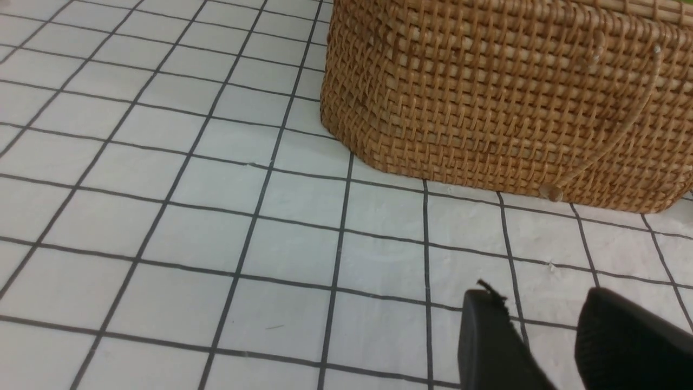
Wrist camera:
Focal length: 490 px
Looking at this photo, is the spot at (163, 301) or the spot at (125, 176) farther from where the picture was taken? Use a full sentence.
Comparing the spot at (125, 176) and the spot at (163, 301), the more distant object is the spot at (125, 176).
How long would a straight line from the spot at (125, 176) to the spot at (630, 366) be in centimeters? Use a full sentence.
A string stretched from the spot at (125, 176) to the spot at (630, 366) would measure 25.9 cm.
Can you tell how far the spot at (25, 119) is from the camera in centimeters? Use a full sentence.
Looking through the camera, the spot at (25, 119) is about 29.7 cm away.
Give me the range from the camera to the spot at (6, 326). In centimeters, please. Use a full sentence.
Looking through the camera, the spot at (6, 326) is about 20.6 cm away.
